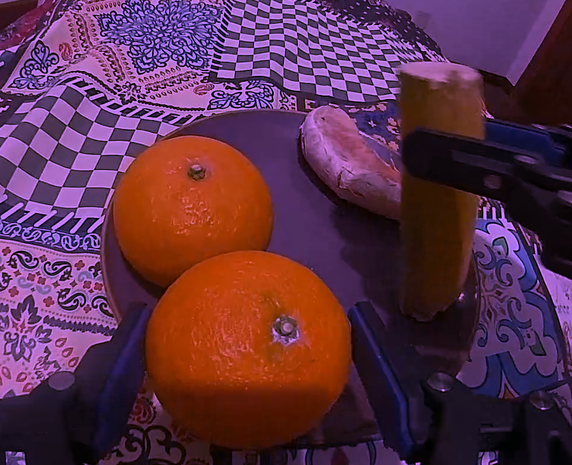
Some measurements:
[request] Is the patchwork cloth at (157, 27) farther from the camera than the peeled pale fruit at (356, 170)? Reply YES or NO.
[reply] YES
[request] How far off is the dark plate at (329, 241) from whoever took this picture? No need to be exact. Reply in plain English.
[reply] The dark plate at (329, 241) sits 19 cm from the camera.
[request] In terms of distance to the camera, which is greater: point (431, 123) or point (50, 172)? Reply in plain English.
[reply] Between point (431, 123) and point (50, 172), the one lying at greater depth is point (50, 172).
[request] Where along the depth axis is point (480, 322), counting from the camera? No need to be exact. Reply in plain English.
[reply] Measured from the camera, point (480, 322) is 19 cm away.
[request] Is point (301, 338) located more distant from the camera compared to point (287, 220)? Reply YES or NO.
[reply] NO
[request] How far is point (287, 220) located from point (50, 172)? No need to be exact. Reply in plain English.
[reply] From point (287, 220) to point (50, 172) it is 14 cm.
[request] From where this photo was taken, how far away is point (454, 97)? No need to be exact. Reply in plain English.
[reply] In this image, the depth of point (454, 97) is roughly 12 cm.
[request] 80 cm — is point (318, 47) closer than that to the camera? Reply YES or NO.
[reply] YES
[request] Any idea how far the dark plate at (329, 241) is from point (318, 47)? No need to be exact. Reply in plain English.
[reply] Point (318, 47) lies at a distance from the dark plate at (329, 241) of about 25 cm.
